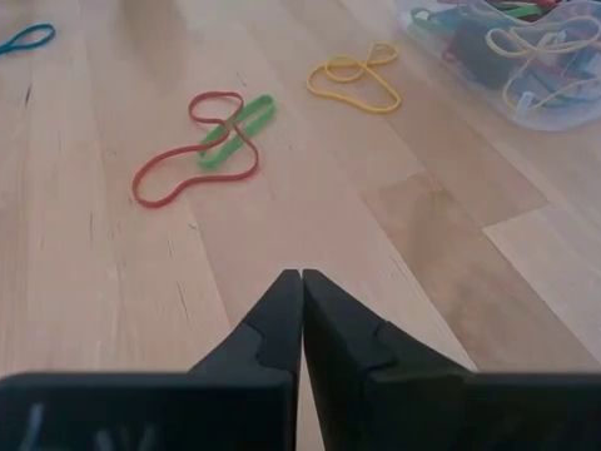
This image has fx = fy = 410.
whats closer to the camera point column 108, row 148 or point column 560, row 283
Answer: Point column 560, row 283.
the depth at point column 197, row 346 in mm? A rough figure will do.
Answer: 185 mm.
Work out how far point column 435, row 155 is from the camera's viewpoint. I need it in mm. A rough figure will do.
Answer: 266 mm.
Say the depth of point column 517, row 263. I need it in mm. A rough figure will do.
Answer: 215 mm.
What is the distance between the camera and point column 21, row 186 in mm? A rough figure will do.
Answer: 251 mm.
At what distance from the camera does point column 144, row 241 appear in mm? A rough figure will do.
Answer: 223 mm.
